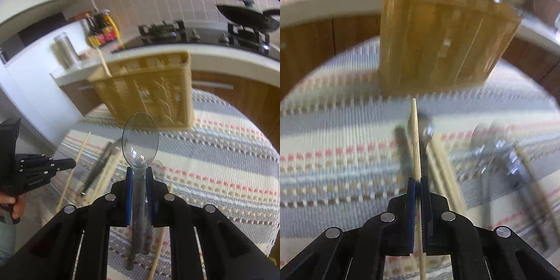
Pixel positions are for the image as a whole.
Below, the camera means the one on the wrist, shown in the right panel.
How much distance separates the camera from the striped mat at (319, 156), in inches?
It's about 7.1 in away.

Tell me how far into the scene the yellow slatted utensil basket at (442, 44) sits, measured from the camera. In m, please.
Its depth is about 0.180 m.

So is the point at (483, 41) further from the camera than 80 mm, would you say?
yep

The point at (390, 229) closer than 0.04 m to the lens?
nope

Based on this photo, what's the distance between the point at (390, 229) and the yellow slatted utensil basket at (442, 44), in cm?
Around 18.9 cm, point to point.

